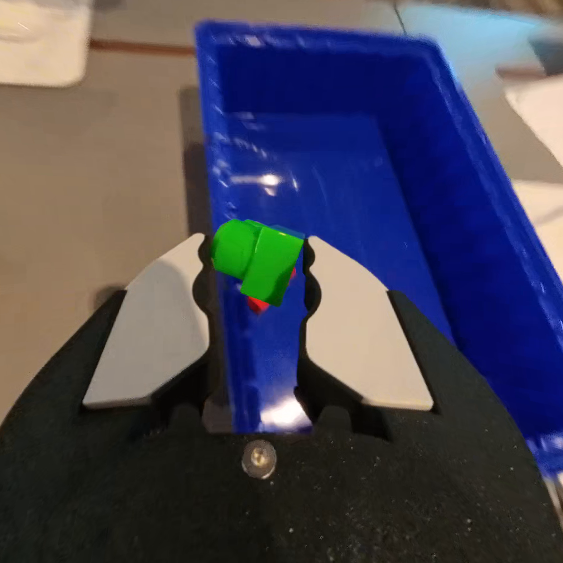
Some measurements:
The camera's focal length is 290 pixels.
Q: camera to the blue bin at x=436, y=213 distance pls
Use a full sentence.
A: The camera is separated from the blue bin at x=436, y=213 by 13.3 inches.
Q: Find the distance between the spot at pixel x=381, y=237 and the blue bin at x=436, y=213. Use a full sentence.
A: Going straight from the spot at pixel x=381, y=237 to the blue bin at x=436, y=213 covers 2.5 inches.
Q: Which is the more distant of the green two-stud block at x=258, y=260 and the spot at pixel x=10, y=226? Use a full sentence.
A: Between the green two-stud block at x=258, y=260 and the spot at pixel x=10, y=226, the one lying at greater depth is the spot at pixel x=10, y=226.
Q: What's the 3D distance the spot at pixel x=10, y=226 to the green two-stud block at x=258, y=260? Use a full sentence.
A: Between the spot at pixel x=10, y=226 and the green two-stud block at x=258, y=260, the distance is 11.6 inches.
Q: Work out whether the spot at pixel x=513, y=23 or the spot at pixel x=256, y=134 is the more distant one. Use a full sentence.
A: Measured from the camera, the farther of the spot at pixel x=513, y=23 and the spot at pixel x=256, y=134 is the spot at pixel x=513, y=23.
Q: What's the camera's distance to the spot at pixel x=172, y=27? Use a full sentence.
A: Measured from the camera, the spot at pixel x=172, y=27 is 14.9 inches away.
